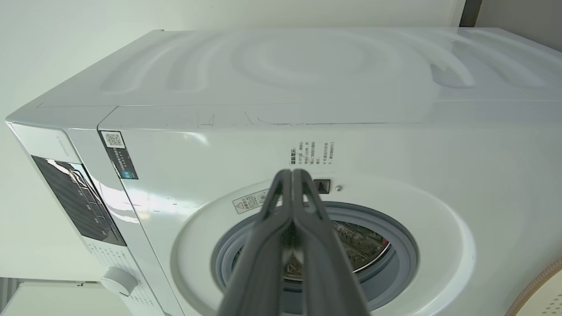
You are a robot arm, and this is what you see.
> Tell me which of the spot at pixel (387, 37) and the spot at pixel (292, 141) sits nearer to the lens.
The spot at pixel (292, 141), it seems.
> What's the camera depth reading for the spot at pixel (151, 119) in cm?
Around 31.4cm.
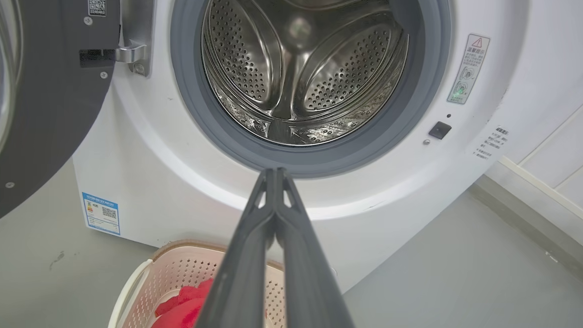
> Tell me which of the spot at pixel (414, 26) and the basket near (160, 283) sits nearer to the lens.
The spot at pixel (414, 26), it seems.
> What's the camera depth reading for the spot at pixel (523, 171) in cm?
Around 150.6cm.
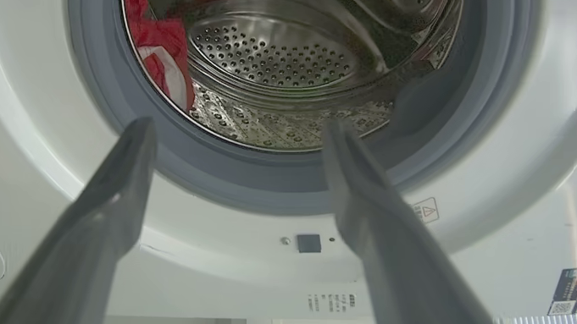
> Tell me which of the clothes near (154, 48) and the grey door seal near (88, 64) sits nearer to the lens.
The grey door seal, it seems.
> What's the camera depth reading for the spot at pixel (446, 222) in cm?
Around 38.7cm.
